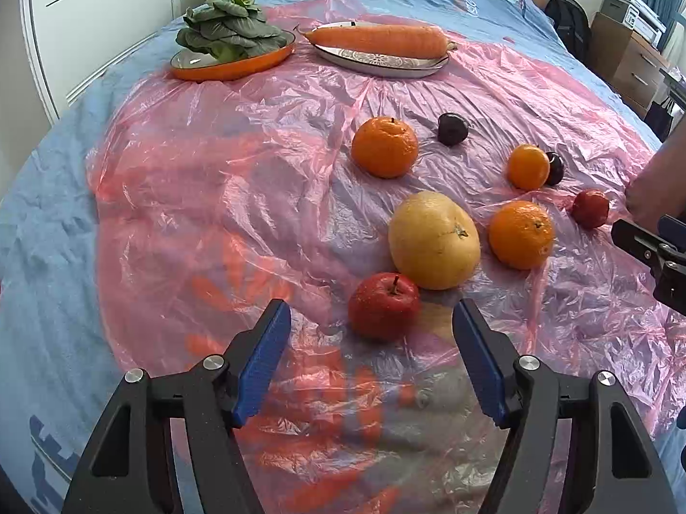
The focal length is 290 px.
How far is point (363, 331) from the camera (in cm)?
12.5
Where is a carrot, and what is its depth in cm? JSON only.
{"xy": [400, 40], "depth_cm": 31.2}
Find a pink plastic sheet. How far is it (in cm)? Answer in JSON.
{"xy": [233, 199], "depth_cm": 15.2}
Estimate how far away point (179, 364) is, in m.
0.100
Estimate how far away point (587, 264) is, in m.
0.175
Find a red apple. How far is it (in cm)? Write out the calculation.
Position in the image: (384, 305)
Endpoints: (368, 339), (398, 274)
Span in the image = sqrt((398 - 368)**2 + (339 - 274)**2) = 72 px
Physical span ~ 3.3 cm
Depth = focal length * physical span / span in the image = 290 * 3.3 / 72 = 13.3 cm
